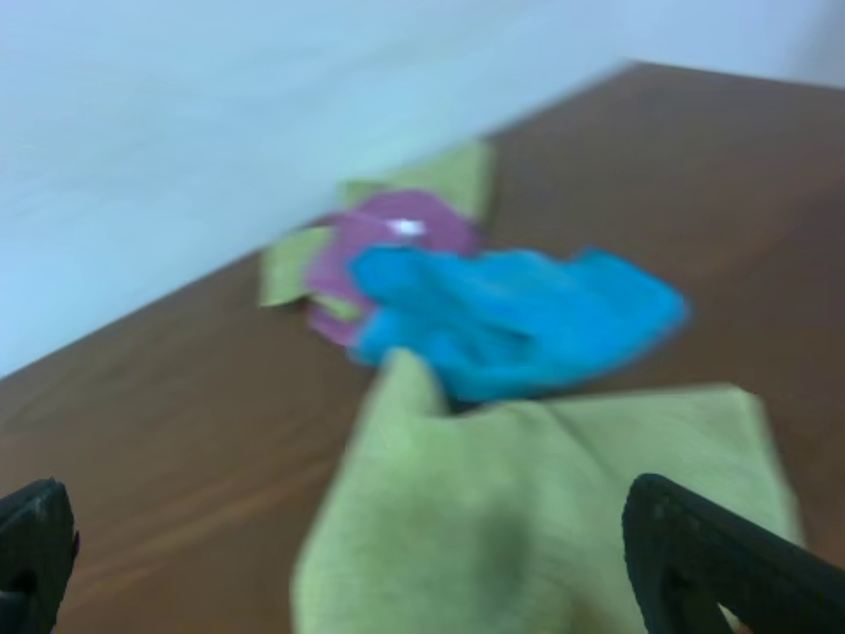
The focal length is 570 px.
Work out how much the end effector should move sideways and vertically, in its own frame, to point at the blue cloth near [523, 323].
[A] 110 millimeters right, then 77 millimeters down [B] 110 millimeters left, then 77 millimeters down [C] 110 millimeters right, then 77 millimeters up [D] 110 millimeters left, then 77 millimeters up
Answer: A
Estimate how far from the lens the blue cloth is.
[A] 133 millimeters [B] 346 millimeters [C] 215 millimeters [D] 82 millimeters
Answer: B
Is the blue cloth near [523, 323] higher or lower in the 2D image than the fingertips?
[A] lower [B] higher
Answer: B
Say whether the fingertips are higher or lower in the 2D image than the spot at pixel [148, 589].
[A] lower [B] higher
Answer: B
